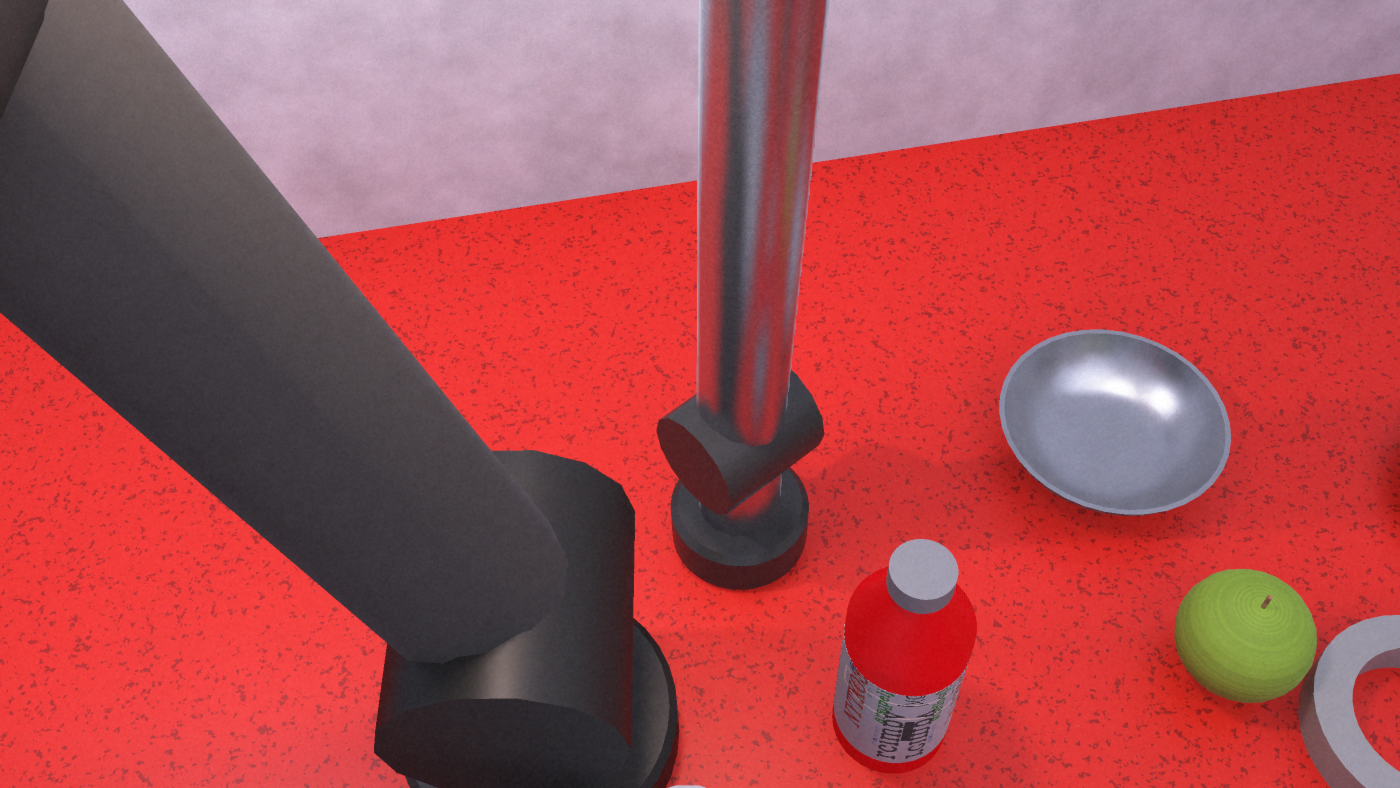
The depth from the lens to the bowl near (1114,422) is 0.822 m.
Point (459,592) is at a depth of 0.514 m.
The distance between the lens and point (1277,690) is 0.682 m.
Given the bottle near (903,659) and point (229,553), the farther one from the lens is point (229,553).
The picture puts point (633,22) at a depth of 0.839 m.
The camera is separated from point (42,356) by 0.874 m.
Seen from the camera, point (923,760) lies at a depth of 0.694 m.
